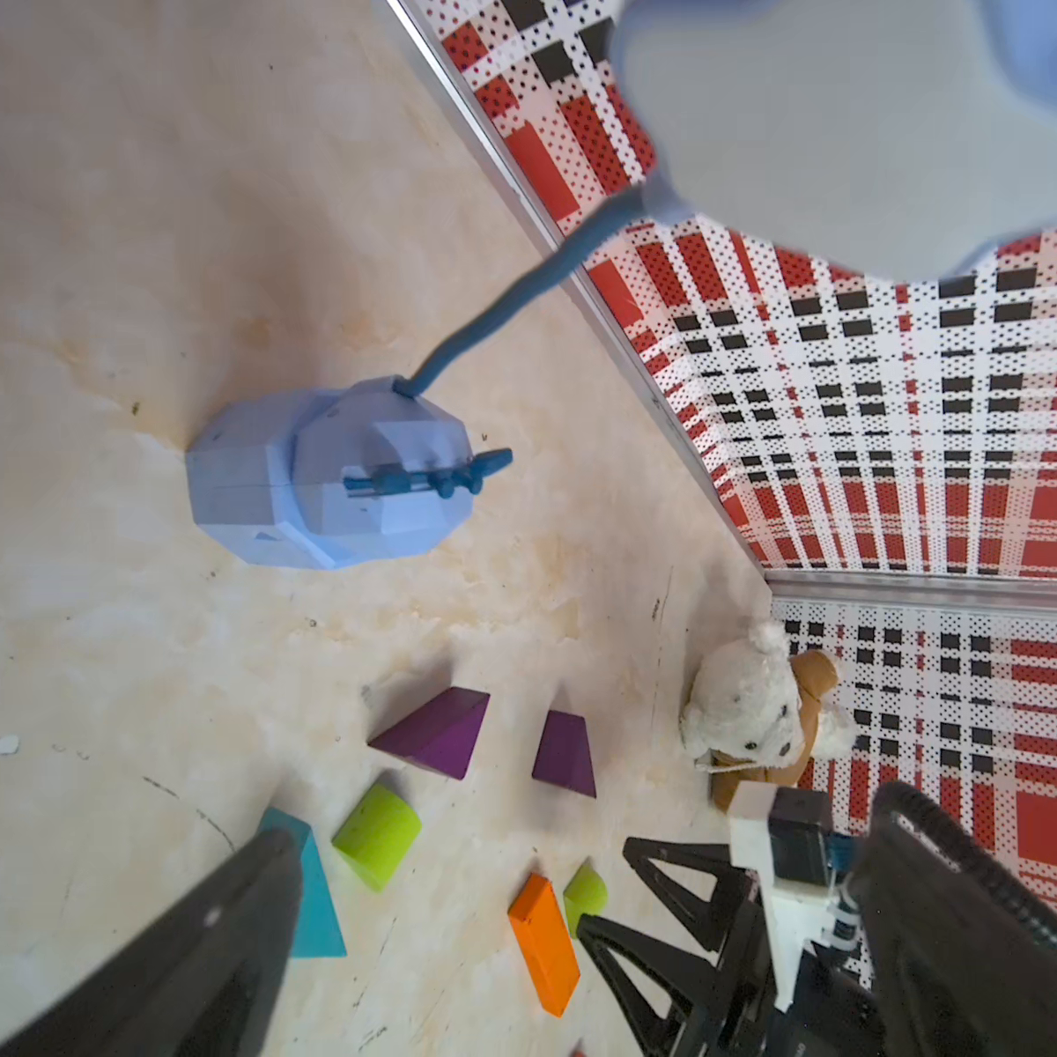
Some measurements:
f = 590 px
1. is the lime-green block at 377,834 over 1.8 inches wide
no
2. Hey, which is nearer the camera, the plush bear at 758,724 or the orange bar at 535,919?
the orange bar
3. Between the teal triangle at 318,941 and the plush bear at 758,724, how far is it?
17.4 inches
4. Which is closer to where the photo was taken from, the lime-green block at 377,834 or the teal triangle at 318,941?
the teal triangle
